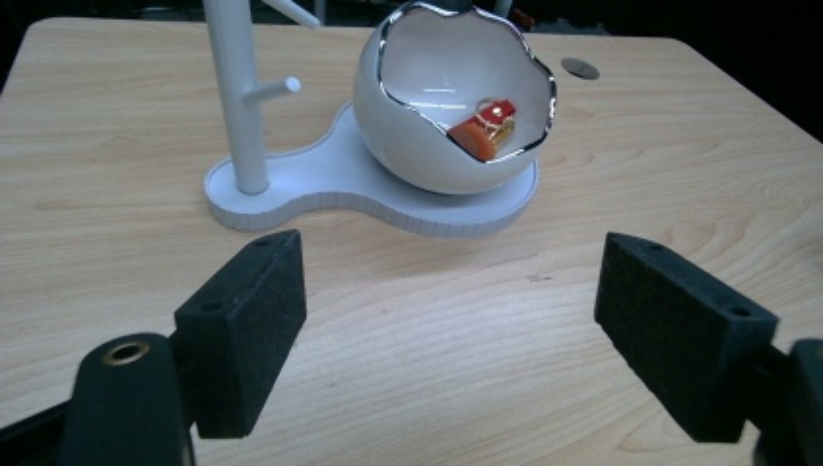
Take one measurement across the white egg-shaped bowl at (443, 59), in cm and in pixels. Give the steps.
Actual size ≈ 13.3 cm
Opposite edges: (354, 89), (555, 111)
Apparent size = √((555 − 354)² + (111 − 89)²) = 202 px
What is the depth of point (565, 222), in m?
0.330
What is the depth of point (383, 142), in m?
0.256
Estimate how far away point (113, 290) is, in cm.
22.8
